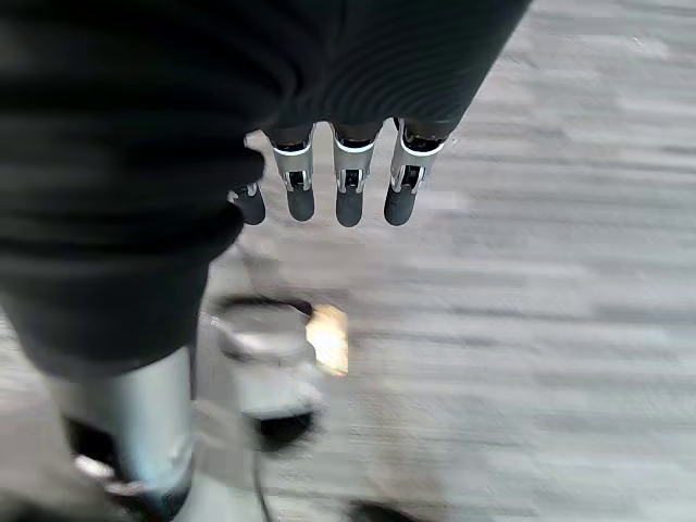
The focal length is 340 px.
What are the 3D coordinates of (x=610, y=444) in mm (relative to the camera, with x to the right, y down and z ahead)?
(519, 309, 633)

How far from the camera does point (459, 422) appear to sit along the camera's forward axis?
0.636m

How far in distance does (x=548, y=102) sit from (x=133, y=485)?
987 millimetres

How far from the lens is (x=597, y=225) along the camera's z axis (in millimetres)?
699

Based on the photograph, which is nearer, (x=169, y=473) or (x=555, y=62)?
(x=169, y=473)

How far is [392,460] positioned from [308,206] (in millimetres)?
584

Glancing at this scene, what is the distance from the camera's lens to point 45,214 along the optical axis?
0.049 meters

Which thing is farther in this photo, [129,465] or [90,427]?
[129,465]

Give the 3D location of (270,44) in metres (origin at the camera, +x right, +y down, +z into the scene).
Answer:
(-0.011, -0.042, 0.063)

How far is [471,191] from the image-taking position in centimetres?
71.5

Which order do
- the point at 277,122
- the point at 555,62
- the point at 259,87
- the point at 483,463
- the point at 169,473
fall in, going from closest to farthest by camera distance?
1. the point at 259,87
2. the point at 277,122
3. the point at 169,473
4. the point at 483,463
5. the point at 555,62

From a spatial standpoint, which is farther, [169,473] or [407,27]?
[169,473]

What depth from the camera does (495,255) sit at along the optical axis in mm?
683

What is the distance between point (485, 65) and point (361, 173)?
8.4 cm

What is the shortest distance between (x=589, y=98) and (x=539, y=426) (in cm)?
73.5

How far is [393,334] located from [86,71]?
64.5cm

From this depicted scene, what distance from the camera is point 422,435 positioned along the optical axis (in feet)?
2.081

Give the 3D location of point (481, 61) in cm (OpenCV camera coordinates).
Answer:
(3.6, -5.1, 8.2)

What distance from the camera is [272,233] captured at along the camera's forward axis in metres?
0.679

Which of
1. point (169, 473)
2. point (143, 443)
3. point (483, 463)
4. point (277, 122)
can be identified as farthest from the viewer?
point (483, 463)

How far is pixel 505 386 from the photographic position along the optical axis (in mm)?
645

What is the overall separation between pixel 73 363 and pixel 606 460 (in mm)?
854

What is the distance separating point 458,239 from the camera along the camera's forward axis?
0.691 metres
